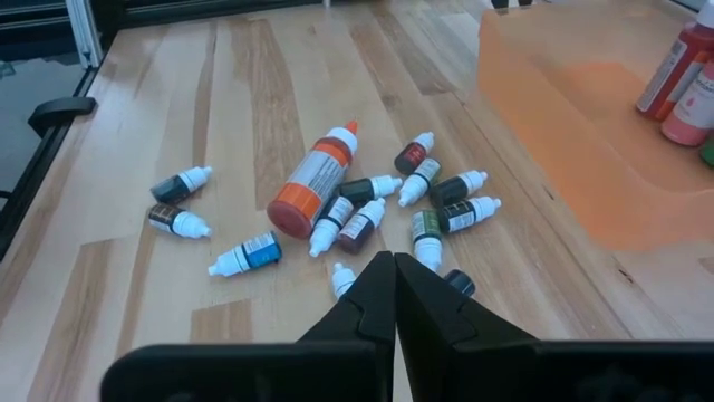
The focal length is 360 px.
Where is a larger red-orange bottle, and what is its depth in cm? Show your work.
Position in the image: (296, 206)
Edges: (299, 164), (336, 187)
Apparent span = √((336 − 299)² + (187 − 164)²) = 44 px
Real span ≈ 3.2 cm
Depth = focal length × real span / apparent span = 360 × 3.2 / 44 = 26.2 cm
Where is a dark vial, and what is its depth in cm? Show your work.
Position in the image: (360, 227)
Edges: (344, 249), (380, 199)
Apparent span = √((380 − 344)² + (249 − 199)²) = 62 px
Real span ≈ 4.6 cm
Depth = focal length × real span / apparent span = 360 × 4.6 / 62 = 26.7 cm
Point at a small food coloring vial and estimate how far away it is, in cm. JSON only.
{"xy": [172, 219], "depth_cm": 26.0}
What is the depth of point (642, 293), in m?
0.226
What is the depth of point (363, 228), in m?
0.249
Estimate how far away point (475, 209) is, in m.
0.256
